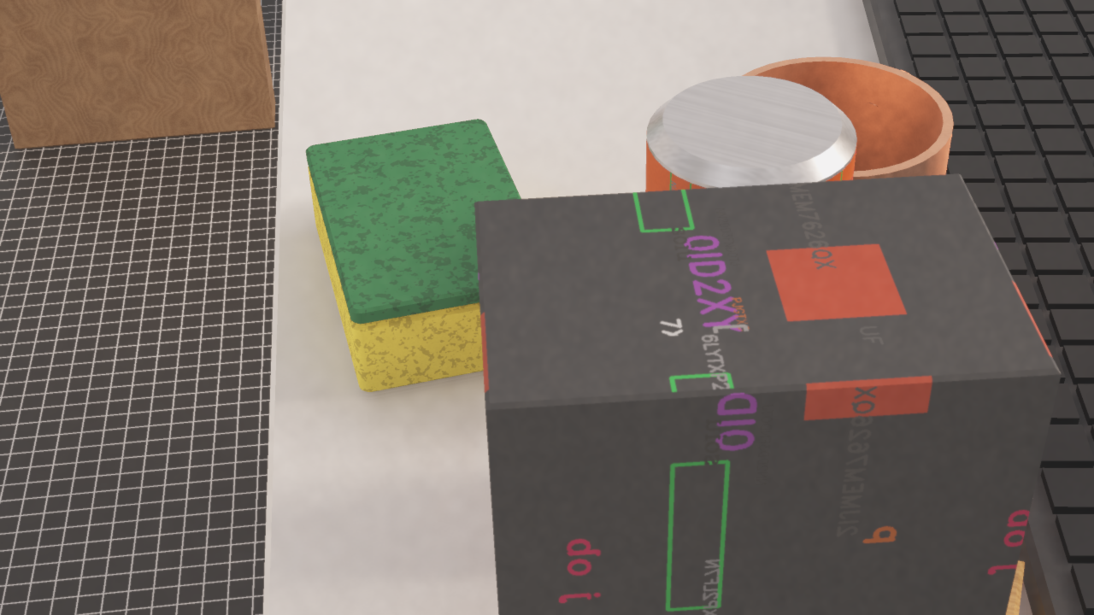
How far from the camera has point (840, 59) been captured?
0.511 metres

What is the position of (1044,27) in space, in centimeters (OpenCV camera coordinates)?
(21.3, -12.0, 67.6)

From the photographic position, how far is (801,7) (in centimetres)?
73.2

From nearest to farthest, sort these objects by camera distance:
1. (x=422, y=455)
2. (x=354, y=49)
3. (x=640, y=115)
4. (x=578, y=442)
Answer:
(x=578, y=442) → (x=422, y=455) → (x=640, y=115) → (x=354, y=49)

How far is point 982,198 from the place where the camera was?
574 millimetres

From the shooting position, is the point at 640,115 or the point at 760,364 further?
the point at 640,115

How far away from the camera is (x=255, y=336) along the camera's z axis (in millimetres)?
1645

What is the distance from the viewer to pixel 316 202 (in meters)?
0.568

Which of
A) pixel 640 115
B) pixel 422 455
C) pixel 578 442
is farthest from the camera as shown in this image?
pixel 640 115

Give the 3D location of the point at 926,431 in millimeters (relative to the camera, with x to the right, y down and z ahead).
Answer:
(67, 22, 278)

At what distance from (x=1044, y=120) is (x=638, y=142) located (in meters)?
0.160

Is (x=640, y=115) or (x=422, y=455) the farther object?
(x=640, y=115)

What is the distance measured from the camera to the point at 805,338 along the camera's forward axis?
0.280 metres

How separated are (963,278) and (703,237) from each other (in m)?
0.049

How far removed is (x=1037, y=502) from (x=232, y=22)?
61.58 inches

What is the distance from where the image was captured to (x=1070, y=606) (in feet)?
1.393

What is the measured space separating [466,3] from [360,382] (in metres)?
0.281

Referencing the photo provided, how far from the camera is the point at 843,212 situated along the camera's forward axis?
1.020ft

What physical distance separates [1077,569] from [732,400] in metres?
0.204

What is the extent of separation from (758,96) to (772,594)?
152mm

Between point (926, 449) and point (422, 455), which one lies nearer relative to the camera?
point (926, 449)

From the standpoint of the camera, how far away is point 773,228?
307mm

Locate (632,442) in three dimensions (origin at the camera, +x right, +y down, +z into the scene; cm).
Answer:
(1.5, 2.3, 27.5)
